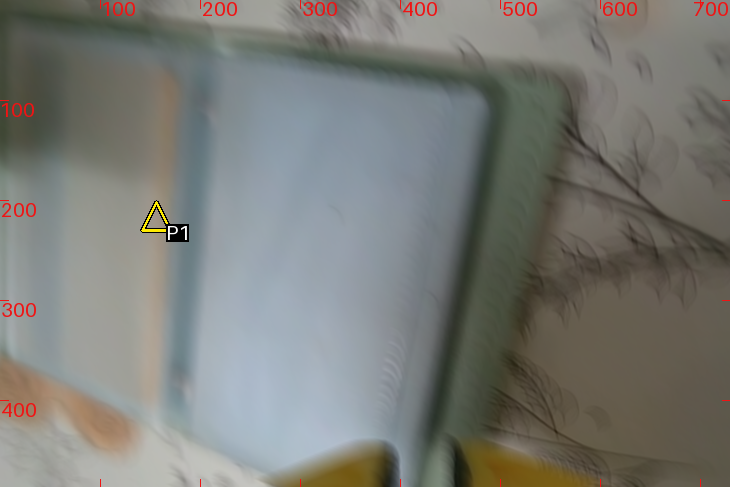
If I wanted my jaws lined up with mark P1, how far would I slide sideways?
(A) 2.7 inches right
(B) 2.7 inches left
B
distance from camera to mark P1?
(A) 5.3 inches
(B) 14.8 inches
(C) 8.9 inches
A
